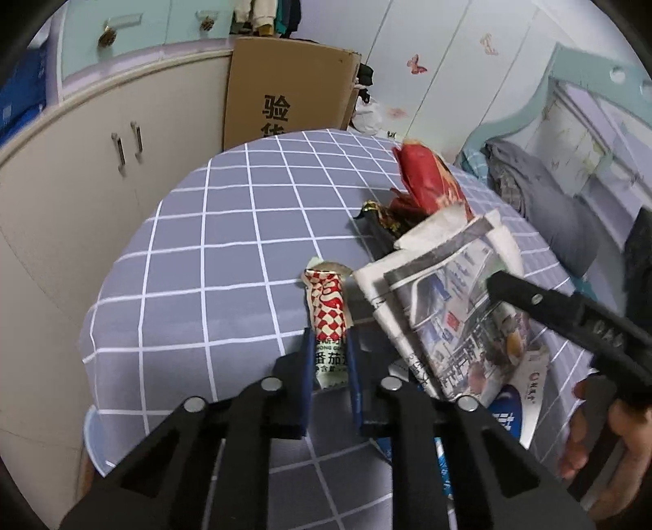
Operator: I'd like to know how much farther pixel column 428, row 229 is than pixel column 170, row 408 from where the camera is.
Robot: approx. 6.2 cm
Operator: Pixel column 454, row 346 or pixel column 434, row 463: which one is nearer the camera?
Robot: pixel column 434, row 463
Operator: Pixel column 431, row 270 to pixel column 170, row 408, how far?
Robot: approx. 15.2 cm
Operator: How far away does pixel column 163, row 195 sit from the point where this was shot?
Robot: approx. 67.9 cm
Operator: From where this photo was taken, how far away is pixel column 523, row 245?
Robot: approx. 28.1 cm
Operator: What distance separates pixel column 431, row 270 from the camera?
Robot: approx. 13.0 cm
